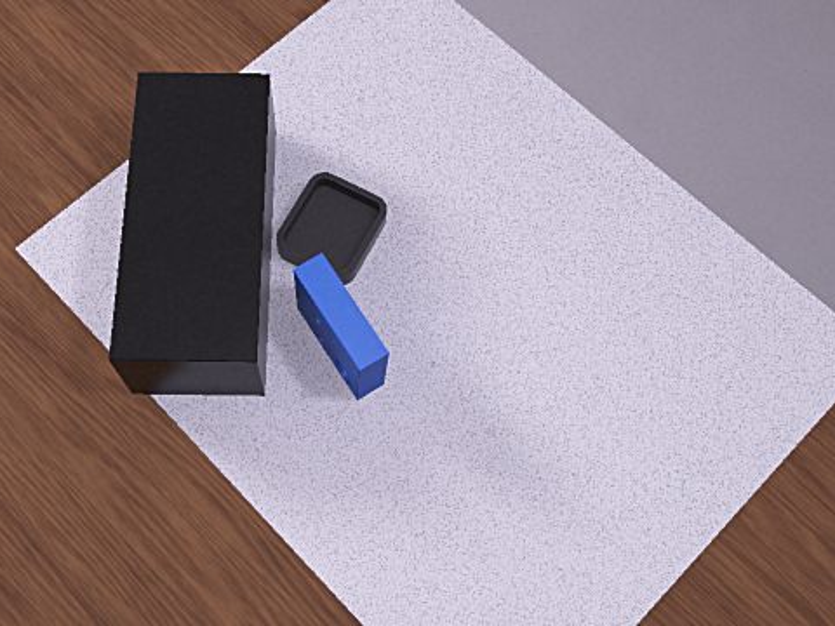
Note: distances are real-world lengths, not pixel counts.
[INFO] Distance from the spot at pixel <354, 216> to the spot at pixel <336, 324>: 14.1cm
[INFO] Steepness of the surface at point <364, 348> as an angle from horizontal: 0 deg
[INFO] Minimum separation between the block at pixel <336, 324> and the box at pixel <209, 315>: 2.2cm
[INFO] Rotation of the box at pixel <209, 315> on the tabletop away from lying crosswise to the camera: 89 deg
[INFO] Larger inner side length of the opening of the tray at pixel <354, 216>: 6.8cm
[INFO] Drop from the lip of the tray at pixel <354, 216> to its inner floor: 1.4cm
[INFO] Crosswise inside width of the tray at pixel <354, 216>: 5.9cm
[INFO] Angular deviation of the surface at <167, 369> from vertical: 0 deg
